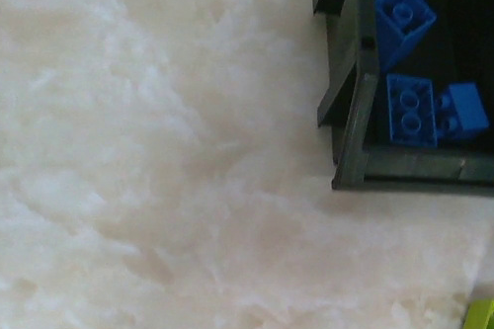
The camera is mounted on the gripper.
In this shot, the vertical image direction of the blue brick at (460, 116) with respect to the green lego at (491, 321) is up.
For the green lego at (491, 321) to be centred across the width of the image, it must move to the left.
